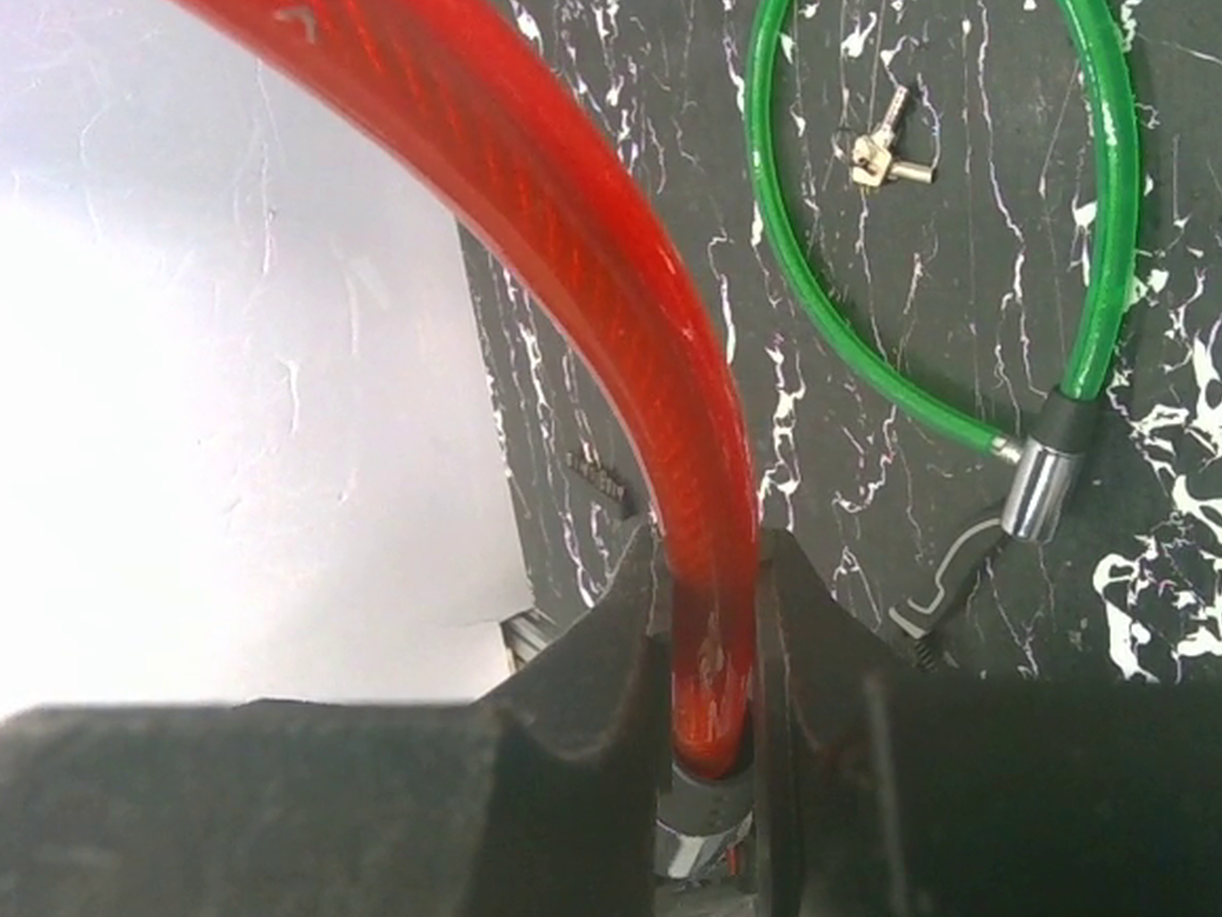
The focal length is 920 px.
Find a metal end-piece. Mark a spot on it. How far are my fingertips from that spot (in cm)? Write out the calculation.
Where the fingertips would meet: at (725, 546), depth: about 14.9 cm
Metal end-piece: at (1048, 471), depth: about 33.0 cm
Forward = object depth - fingertip depth = 33.0 - 14.9 = 18.1 cm
Right of the fingertips: about 11.4 cm
Down from the fingertips: about -0.4 cm
Total distance = sqrt(forward^2 + right^2 + down^2) = sqrt(18.1^2 + 11.4^2 + (-0.4)^2) = 21.4 cm
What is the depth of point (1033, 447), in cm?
33.2
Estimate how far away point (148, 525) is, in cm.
69.5
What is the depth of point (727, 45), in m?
0.434
